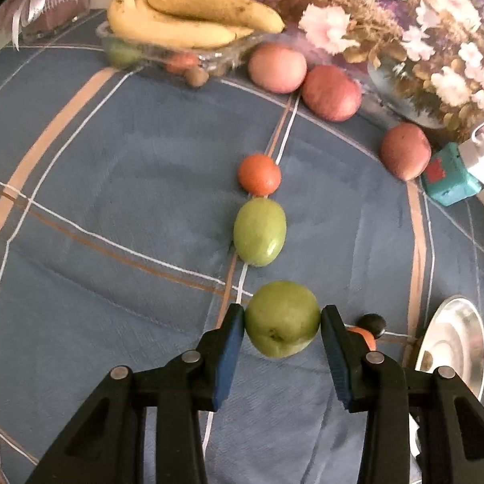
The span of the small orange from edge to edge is 3.8cm.
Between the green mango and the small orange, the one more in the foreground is the green mango.
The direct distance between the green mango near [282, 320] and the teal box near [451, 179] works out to 36.4cm.
